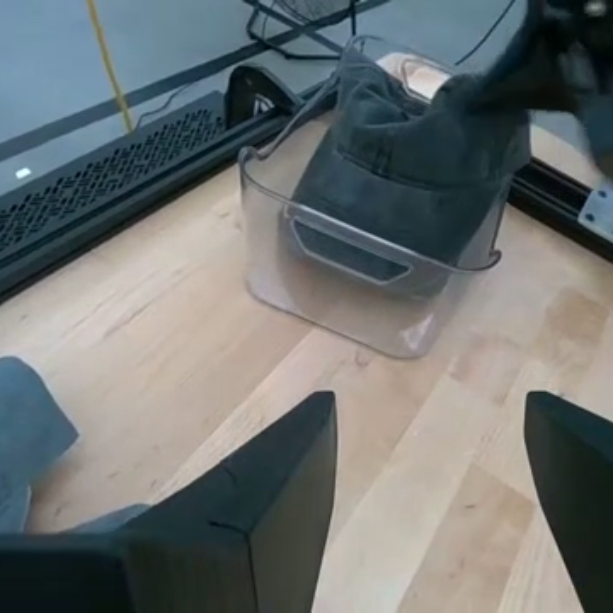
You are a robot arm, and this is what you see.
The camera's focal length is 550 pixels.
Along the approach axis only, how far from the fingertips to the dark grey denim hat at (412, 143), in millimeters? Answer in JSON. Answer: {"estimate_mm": 303}
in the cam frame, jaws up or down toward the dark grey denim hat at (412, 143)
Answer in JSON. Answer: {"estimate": "up"}
